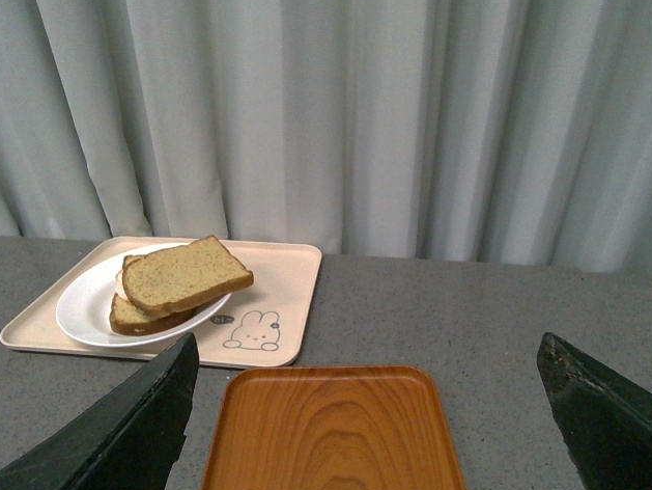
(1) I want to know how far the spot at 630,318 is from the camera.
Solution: 21.6 in.
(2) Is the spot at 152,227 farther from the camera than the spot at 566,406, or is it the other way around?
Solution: The spot at 152,227.
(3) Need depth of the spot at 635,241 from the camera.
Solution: 24.7 in.
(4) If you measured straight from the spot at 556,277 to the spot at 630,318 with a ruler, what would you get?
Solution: 4.4 in.
